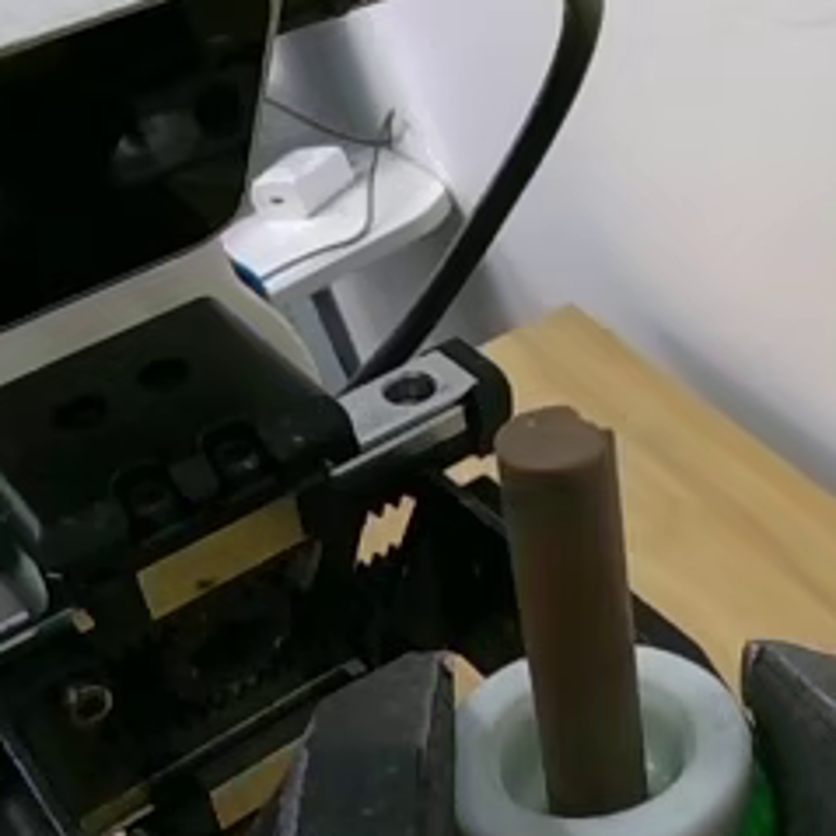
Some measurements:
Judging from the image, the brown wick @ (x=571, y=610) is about 2.7 centimeters long.
